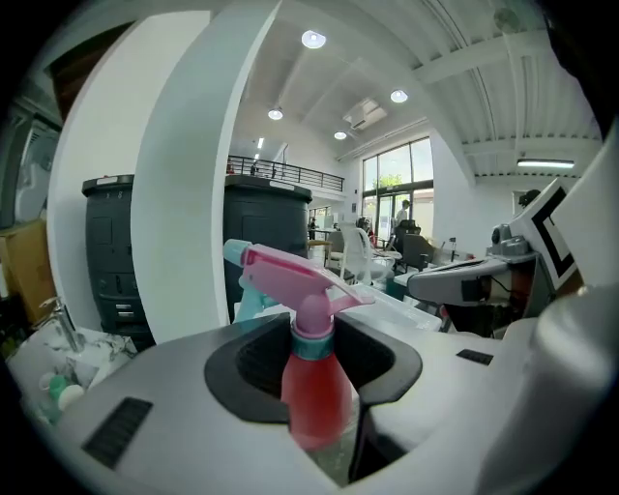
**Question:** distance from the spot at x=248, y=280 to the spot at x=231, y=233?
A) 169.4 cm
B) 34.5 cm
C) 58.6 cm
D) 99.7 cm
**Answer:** C)

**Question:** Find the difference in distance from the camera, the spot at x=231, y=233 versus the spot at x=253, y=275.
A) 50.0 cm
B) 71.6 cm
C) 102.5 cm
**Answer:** A)

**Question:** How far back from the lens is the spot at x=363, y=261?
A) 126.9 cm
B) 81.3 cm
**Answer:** A)

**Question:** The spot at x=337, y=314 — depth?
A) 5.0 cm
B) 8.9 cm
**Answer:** B)

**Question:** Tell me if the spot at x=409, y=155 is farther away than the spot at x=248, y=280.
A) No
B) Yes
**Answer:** B)

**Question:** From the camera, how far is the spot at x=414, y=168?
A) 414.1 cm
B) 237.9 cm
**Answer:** A)

